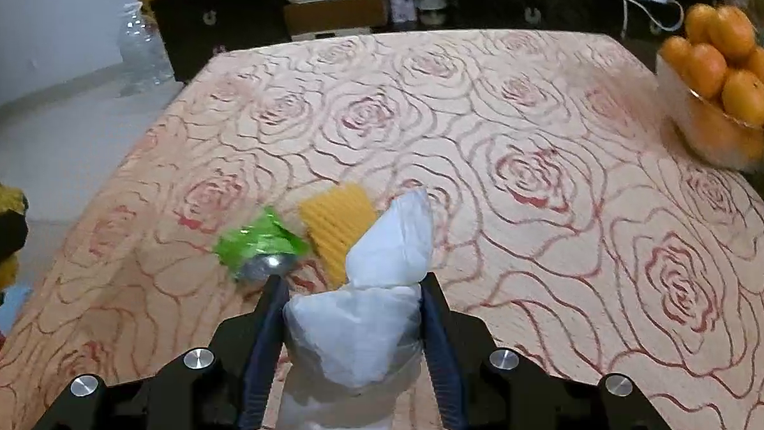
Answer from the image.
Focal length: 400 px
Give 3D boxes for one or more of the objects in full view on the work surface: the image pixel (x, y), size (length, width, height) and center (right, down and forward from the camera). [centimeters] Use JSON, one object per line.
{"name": "green plastic wrapper", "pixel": [267, 234], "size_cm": [5.1, 5.0, 2.3], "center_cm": [-7.9, 2.3, 24.4]}

